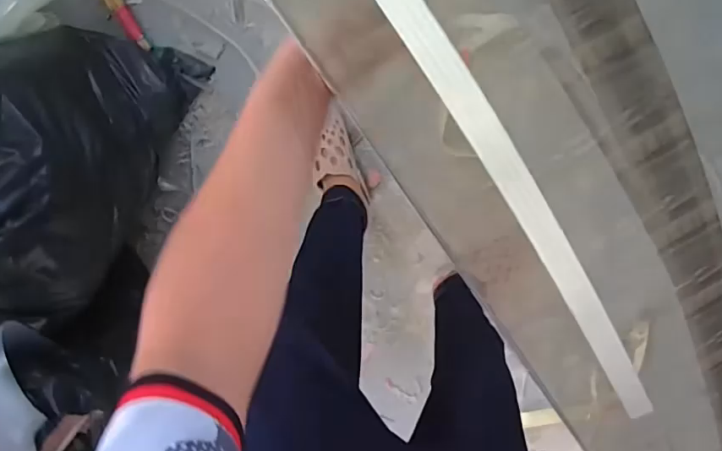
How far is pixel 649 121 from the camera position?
1.055 feet

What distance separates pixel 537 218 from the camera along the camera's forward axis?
0.35m

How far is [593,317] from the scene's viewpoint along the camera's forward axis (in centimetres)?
37.9

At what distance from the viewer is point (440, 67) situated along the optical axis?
323mm

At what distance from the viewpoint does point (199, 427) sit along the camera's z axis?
0.25 meters

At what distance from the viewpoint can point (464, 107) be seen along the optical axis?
0.33 m

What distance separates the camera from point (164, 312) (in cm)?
30.3

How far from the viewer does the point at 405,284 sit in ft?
4.05

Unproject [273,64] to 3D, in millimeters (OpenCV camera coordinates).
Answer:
(-69, -124, 386)

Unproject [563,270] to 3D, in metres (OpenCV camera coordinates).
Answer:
(0.150, 0.033, 0.366)

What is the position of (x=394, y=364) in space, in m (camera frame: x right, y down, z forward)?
(0.083, 0.363, 1.328)

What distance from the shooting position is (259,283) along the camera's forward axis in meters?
0.34
